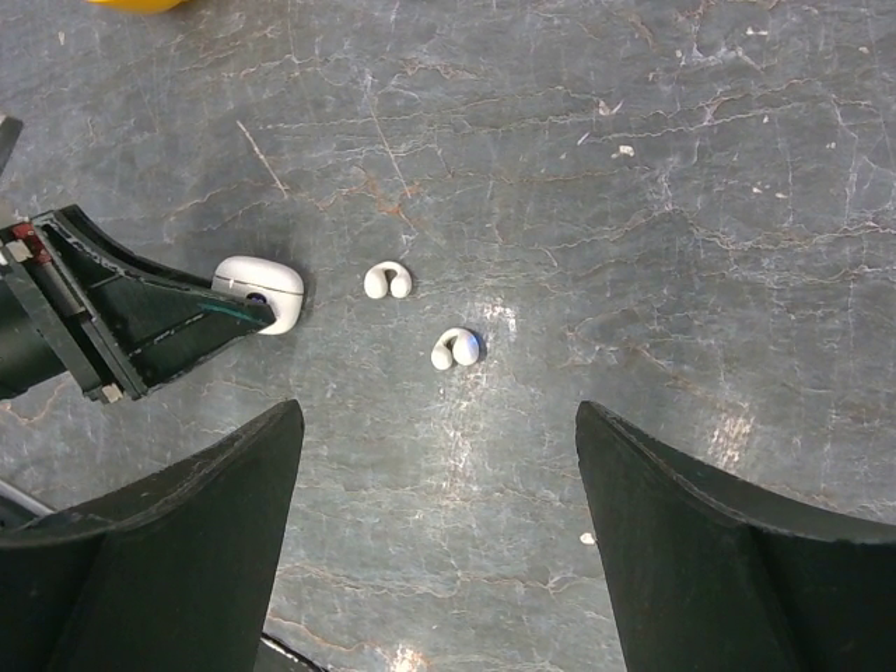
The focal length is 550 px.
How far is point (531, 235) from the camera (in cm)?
29.8
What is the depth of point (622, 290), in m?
0.281
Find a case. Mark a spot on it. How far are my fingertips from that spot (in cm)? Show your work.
Where the fingertips would meet: pixel (438, 413), depth: about 14.9 cm
Case: pixel (261, 287), depth: about 33.6 cm
Forward = object depth - fingertip depth = 33.6 - 14.9 = 18.7 cm
Right of the fingertips: about -11.1 cm
Down from the fingertips: about -5.1 cm
Total distance = sqrt(forward^2 + right^2 + down^2) = sqrt(18.7^2 + (-11.1)^2 + (-5.1)^2) = 22.3 cm
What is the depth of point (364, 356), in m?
0.337
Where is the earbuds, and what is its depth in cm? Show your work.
Location: (388, 280)
Edges: (364, 280), (412, 280)
Apparent size = 412 - 364 = 48 px
Actual size: about 2.8 cm
Depth = focal length * actual size / apparent size = 550 * 2.8 / 48 = 32.1 cm
